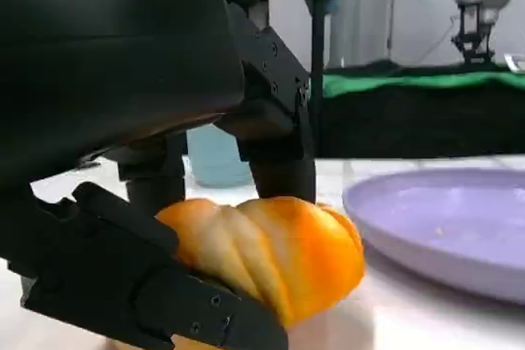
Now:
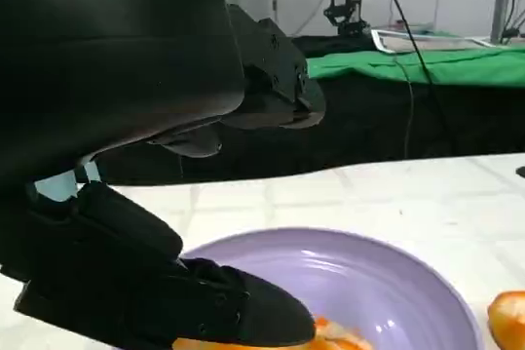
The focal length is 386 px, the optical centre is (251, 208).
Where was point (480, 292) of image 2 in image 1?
out of view
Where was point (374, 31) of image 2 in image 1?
[508, 57]
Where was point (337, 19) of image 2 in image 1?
[465, 46]
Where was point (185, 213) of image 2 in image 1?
[342, 172]
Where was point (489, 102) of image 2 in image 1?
out of view
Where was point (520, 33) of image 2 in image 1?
out of view
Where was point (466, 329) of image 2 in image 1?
out of view
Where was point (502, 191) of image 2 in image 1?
out of view
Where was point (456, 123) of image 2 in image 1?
out of view
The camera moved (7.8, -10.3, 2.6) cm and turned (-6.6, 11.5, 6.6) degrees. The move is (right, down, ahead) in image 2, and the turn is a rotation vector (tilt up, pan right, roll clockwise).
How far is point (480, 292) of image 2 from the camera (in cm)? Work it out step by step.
In image 1: out of view, so can't triangulate
Depth by eye ≈ 26.1 cm
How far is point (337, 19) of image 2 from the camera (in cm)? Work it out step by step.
In image 1: (465, 46)
Lens distortion: small
Without the rotation = (465, 46) rotated by (6.6, -11.5, -6.6) degrees = (361, -12)
Shift in y = -12 − 19 = -31 px
Pixels from centre = -12 − 208 = -220 px
Depth = (focal length × move down − pixels from centre × move ahead) / shift = (386 × (-10.3) − (-220) × 2.6) / (-31) = (-3975.8 − (-572)) / (-31) = -3403.8 / (-31) = 109.8 cm
